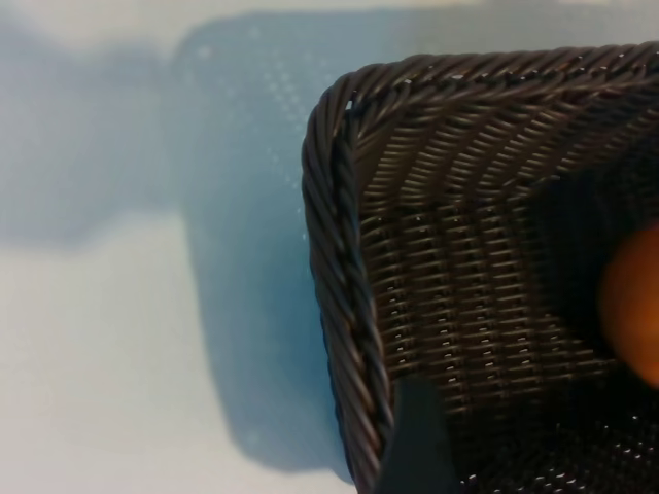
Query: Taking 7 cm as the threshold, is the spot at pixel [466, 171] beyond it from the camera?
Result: Yes
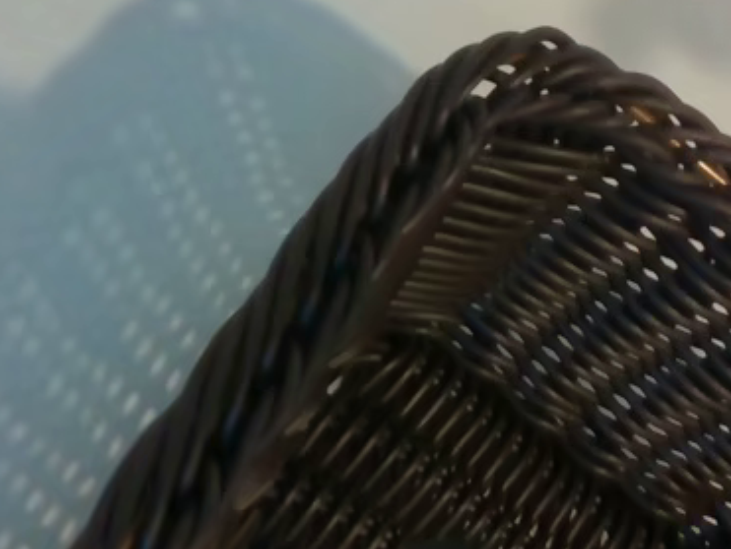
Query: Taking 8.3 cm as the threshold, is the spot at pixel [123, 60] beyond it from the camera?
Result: Yes
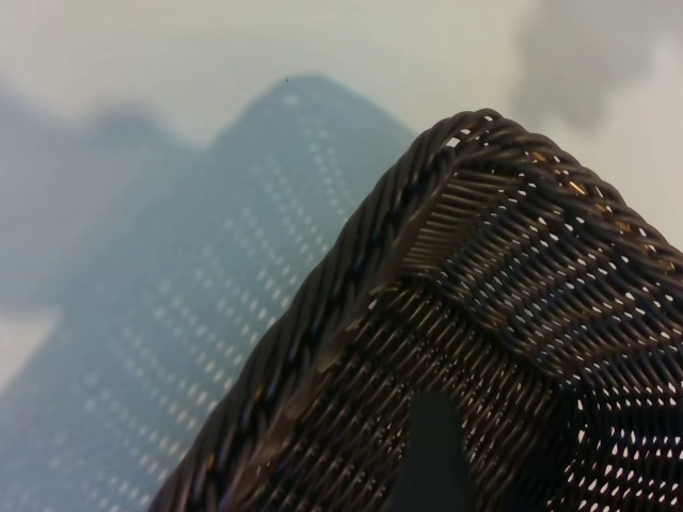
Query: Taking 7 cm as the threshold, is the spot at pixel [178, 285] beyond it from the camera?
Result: Yes
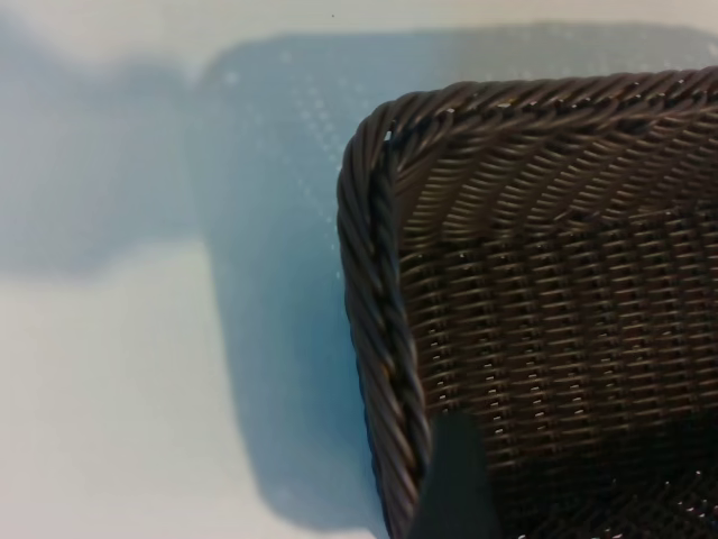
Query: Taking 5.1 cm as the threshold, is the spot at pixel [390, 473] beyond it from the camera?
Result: Yes
